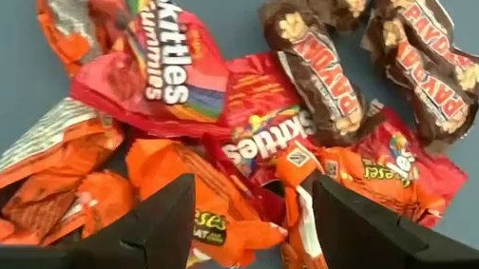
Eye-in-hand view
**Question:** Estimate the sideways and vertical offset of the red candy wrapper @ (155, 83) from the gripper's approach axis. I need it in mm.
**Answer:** left 43 and up 29

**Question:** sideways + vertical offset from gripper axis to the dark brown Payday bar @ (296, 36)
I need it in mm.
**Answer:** right 27 and up 46

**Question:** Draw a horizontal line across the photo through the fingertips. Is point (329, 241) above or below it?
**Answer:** below

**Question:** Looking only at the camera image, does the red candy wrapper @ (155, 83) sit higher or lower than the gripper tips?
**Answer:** higher

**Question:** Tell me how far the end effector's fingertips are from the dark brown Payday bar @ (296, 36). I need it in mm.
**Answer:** 96

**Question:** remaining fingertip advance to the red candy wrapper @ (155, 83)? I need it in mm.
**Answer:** 39

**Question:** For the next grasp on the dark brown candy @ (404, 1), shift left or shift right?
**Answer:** right

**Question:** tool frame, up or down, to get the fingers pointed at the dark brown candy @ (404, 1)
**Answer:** up

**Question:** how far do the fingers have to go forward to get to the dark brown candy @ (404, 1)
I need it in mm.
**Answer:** 116

